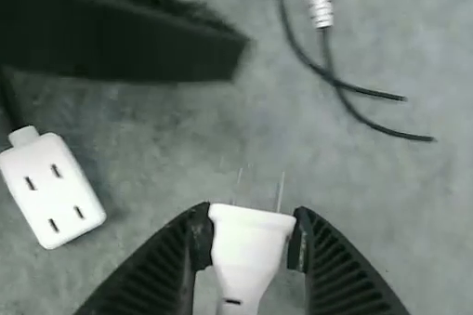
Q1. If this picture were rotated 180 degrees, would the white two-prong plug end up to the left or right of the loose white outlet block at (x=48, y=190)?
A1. Left

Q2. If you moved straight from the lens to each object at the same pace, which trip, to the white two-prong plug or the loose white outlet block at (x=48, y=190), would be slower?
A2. The loose white outlet block

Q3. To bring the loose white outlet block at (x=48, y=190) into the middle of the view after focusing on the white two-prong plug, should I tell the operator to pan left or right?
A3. Left

